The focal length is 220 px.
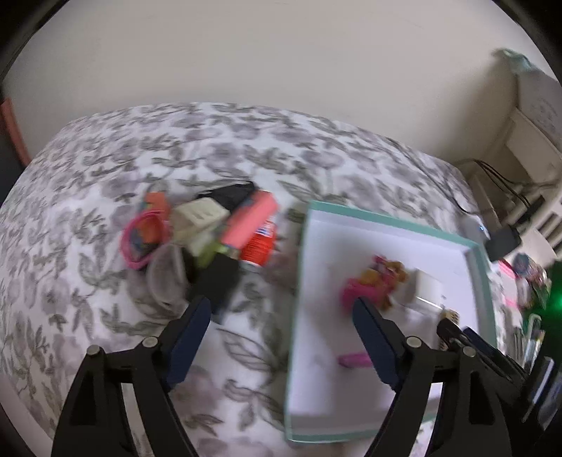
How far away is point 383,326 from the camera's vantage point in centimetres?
8.3

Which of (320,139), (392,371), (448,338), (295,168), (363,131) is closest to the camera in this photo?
(392,371)

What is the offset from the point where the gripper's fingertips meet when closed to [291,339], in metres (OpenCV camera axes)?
(0.010, 0.055, 0.054)

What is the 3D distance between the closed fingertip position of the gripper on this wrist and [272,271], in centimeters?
8.7

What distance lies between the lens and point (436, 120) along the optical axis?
35.2 centimetres

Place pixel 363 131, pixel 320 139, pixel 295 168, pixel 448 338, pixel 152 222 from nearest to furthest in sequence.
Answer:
pixel 448 338
pixel 152 222
pixel 295 168
pixel 320 139
pixel 363 131

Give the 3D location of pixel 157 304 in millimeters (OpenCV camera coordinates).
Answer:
(-121, 62, 183)

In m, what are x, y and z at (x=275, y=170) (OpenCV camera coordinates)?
(-0.006, -0.101, 0.294)

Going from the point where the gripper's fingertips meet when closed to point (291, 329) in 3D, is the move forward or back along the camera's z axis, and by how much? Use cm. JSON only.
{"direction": "forward", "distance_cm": 5.9}

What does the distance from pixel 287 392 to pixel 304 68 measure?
513 millimetres

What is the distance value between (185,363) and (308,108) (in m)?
0.487

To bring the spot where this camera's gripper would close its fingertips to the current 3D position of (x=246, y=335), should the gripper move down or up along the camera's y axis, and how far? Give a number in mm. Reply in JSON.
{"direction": "down", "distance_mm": 50}

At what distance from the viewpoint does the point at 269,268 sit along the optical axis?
0.719 feet

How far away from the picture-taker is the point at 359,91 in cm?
35.2

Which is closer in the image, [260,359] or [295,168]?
[260,359]

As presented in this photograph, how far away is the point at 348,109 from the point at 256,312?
44.2 cm

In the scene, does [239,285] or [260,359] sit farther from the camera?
[239,285]

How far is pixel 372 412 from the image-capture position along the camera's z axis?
0.481ft

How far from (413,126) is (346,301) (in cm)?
46.1

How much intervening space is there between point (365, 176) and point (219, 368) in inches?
12.76

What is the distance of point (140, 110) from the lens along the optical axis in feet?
1.267

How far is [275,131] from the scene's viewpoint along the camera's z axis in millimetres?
350

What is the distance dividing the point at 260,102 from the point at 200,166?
245 mm

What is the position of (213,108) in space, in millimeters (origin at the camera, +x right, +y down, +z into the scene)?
(-143, -287, 385)

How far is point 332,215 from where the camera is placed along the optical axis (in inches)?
9.58

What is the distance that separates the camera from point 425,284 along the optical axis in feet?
0.636

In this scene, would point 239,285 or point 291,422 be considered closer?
point 291,422
